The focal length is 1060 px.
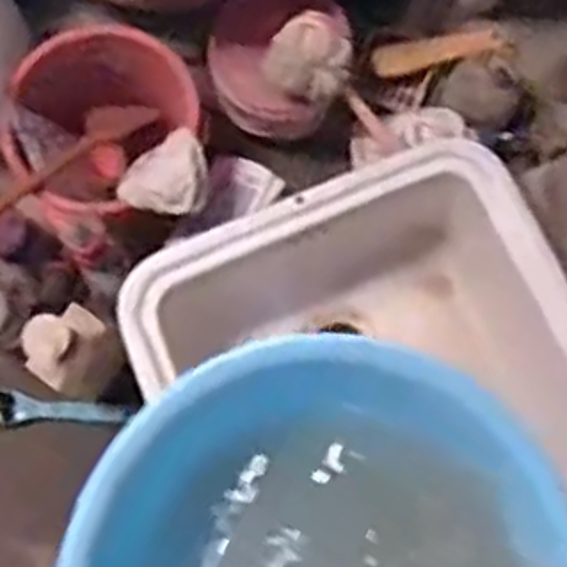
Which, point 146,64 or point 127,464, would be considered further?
point 146,64

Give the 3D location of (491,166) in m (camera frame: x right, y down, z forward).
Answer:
(0.205, -0.116, 1.038)

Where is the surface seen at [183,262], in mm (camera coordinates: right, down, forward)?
(-94, -21, 999)

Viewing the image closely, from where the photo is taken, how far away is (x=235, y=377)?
512 mm

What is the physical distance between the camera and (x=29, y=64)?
3.642 feet

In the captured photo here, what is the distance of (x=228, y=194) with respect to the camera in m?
1.208

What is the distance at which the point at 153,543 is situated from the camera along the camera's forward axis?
54.7 centimetres

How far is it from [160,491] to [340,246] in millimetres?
618

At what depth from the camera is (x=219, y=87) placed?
46.98 inches

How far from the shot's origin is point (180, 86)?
119.0 cm

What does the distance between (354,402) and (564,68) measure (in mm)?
912

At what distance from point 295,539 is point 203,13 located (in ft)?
2.597

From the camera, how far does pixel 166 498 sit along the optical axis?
1.798ft

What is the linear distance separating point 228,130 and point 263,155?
0.167 ft

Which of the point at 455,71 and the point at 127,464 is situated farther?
the point at 455,71

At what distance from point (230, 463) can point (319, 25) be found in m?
0.616

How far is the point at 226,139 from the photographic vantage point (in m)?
1.199

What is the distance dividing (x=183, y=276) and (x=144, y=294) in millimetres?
40

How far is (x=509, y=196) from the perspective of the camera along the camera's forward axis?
1.031 metres

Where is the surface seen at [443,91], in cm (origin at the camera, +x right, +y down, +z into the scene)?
(19.1, -23.0, 124.8)
